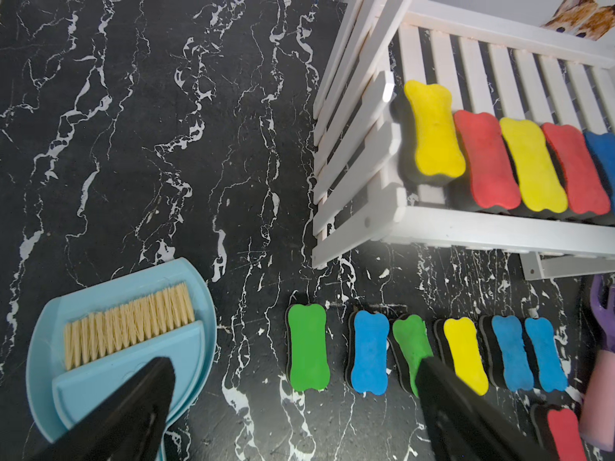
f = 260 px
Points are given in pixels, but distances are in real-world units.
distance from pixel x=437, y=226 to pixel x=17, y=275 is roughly 35.8cm
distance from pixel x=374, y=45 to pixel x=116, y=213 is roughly 27.7cm
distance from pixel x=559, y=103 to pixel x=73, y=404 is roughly 48.5cm
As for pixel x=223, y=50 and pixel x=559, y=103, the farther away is pixel x=223, y=50.
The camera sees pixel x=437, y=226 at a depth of 16.7cm.
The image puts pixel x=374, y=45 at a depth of 17.2cm.
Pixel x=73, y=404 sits 20.1cm from the camera.
